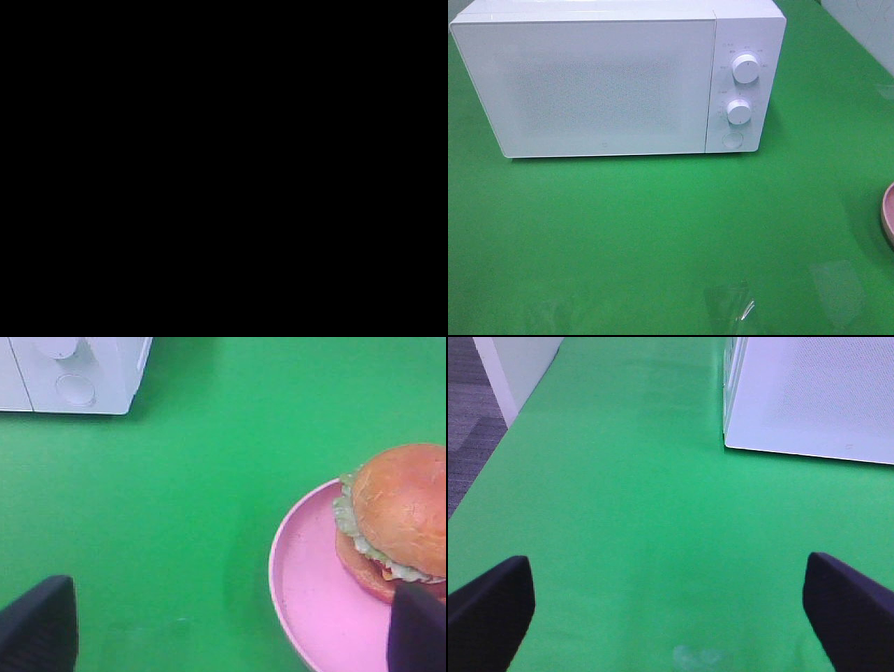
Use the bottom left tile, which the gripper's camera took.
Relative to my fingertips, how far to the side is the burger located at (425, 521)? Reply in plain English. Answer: 12.2 cm right, approximately.
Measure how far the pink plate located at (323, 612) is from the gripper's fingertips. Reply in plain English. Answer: 27.4 cm in a straight line.
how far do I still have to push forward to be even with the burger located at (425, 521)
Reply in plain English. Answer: It's 20.3 cm.
